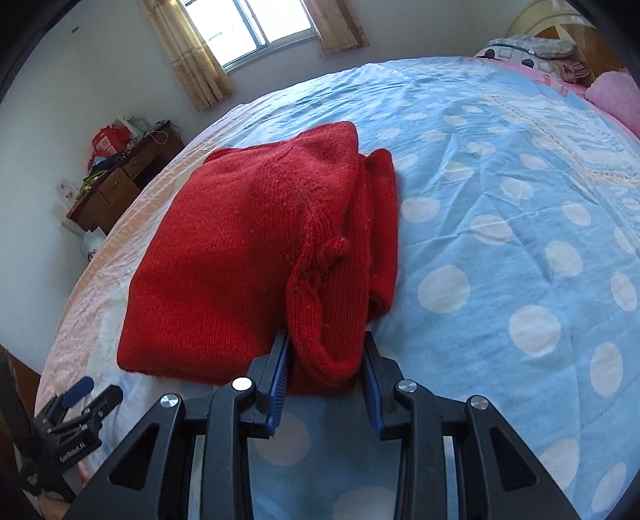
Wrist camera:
Which is closer to the camera if you compare pixel <329, 255> and pixel <469, 238>?
(a) pixel <469, 238>
(b) pixel <329, 255>
(b) pixel <329, 255>
Which is closer to the camera if you compare pixel <482, 165> and pixel <342, 191>?
(a) pixel <482, 165>
(b) pixel <342, 191>
(b) pixel <342, 191>
Which is closer to the camera if you compare pixel <365, 347> and pixel <375, 245>?
(a) pixel <365, 347>
(b) pixel <375, 245>
(a) pixel <365, 347>
